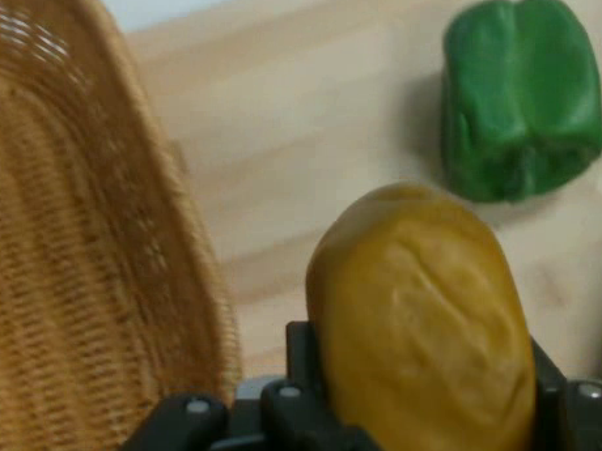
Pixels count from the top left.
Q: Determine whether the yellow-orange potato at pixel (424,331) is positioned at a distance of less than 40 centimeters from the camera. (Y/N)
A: Y
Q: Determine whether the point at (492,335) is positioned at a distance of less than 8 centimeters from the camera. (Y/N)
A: N
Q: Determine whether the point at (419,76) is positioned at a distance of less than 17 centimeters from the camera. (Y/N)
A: N
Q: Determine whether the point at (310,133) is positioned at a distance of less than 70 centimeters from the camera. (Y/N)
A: Y
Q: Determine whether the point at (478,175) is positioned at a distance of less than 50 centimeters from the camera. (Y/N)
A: Y
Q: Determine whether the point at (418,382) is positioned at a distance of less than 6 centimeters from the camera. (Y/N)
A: N
